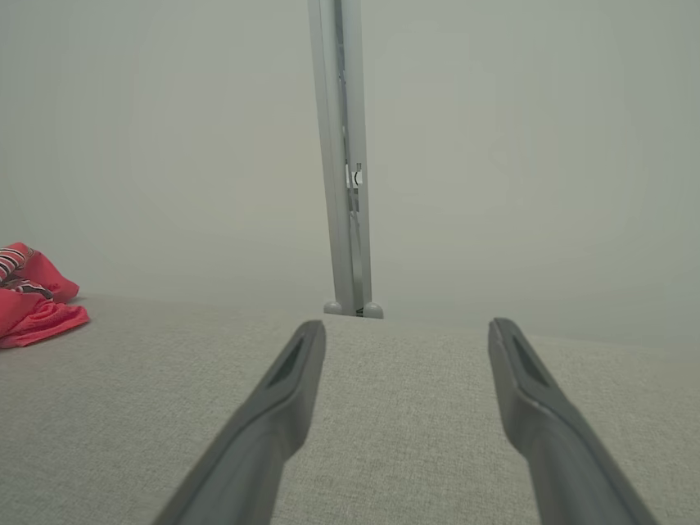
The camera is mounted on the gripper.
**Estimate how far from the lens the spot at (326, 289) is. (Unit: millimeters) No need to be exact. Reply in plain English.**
It's about 772 millimetres away.

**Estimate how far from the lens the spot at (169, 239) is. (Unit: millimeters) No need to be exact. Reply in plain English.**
It's about 845 millimetres away.

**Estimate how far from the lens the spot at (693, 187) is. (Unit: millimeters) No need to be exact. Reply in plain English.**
It's about 498 millimetres away.

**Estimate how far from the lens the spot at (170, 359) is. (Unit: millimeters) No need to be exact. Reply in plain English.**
It's about 386 millimetres away.

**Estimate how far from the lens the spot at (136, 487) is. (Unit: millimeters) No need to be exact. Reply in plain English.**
It's about 251 millimetres away.

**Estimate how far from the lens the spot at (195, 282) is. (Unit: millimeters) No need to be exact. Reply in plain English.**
It's about 868 millimetres away.

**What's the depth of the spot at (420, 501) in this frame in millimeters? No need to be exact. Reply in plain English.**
About 225 millimetres.

